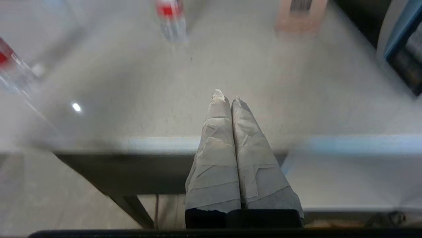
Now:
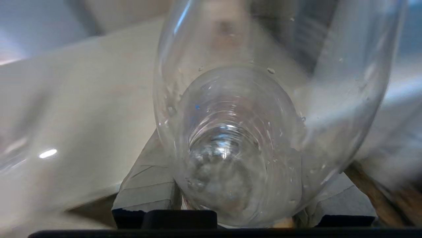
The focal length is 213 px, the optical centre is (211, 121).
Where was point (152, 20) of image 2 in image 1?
out of view
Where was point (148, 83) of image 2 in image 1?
[194, 44]
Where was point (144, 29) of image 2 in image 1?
out of view
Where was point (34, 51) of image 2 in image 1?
out of view
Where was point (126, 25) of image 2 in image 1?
out of view
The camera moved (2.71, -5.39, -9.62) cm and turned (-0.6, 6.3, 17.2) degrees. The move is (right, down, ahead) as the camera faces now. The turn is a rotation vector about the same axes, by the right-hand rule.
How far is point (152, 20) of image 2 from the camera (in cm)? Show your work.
Match in image 1: out of view, so can't triangulate
Depth by eye ≈ 78.6 cm
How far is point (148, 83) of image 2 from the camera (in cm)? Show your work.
Match in image 1: (194, 44)
Lens distortion: small
With the camera's turn undone = (194, 44) rotated by (0.6, -6.3, -17.2) degrees = (147, 52)
Disparity in y = 52 - 83 = -31 px
Pixels from centre = 52 - 121 = -69 px
Depth = (focal length · move down - pixels from centre · move ahead) / disparity = (213 · (-5.39) - (-69) · (-9.62)) / (-31) = (-1148.07 - 663.78) / (-31) = -1811.85 / (-31) = 58.4 cm
